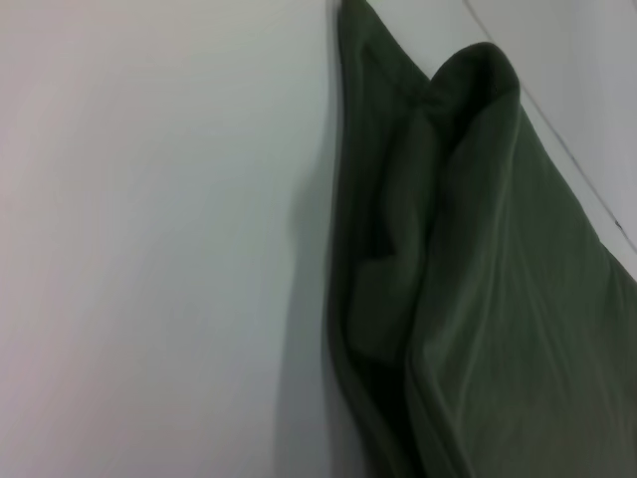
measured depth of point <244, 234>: 17.8 cm
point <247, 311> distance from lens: 17.1 cm
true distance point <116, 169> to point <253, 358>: 6.2 cm
